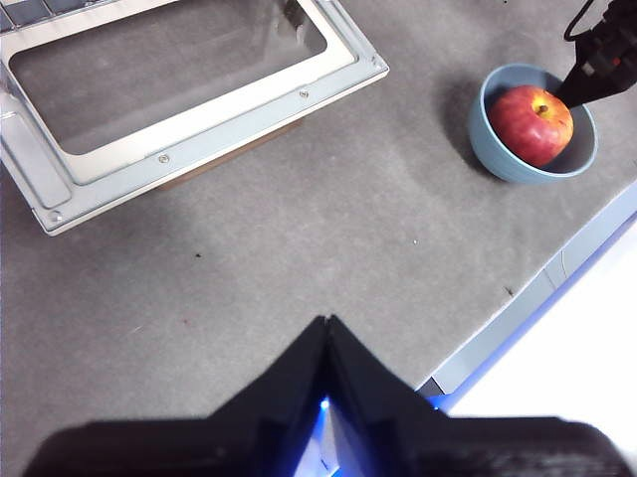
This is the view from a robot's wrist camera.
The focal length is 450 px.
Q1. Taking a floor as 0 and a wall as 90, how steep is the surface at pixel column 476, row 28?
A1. 0 degrees

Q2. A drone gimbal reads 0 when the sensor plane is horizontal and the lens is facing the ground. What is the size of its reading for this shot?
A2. 23 degrees

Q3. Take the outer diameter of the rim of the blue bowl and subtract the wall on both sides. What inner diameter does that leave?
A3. 11.0cm

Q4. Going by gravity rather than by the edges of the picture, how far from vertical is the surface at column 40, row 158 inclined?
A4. 88 degrees

